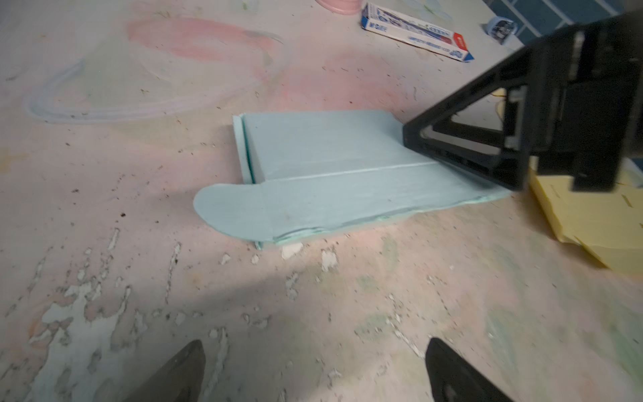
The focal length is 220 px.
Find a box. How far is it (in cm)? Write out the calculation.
Position in the image: (382, 21)
Opposite edges: (362, 14), (467, 50)
Apparent size = sqrt((467 - 362)**2 + (50 - 14)**2) = 111 px
Actual size ~ 19.1 cm
Depth = focal length * actual size / apparent size = 220 * 19.1 / 111 = 37.9 cm
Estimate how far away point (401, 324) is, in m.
0.194
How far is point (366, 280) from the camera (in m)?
0.202
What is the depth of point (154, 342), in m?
0.153
